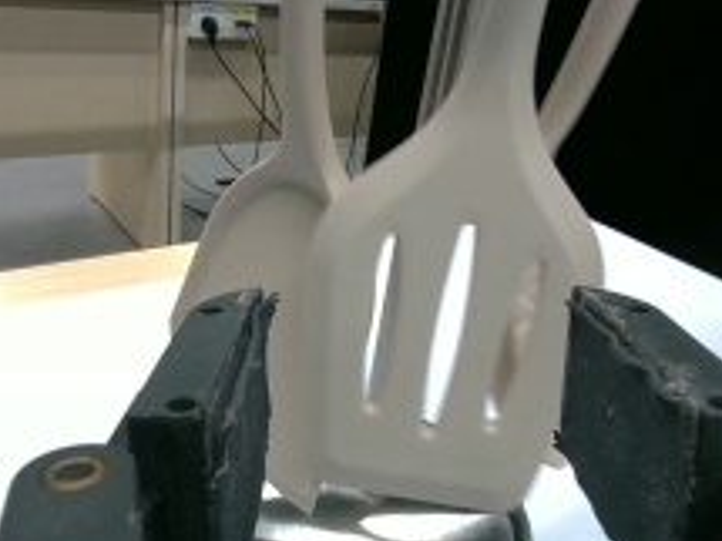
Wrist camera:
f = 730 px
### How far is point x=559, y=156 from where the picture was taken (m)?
approximately 1.435 m

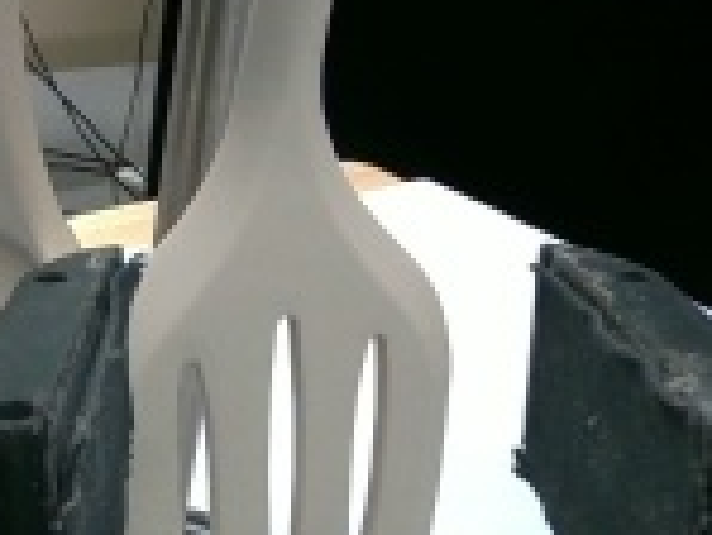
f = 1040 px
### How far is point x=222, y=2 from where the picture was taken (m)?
approximately 0.223 m

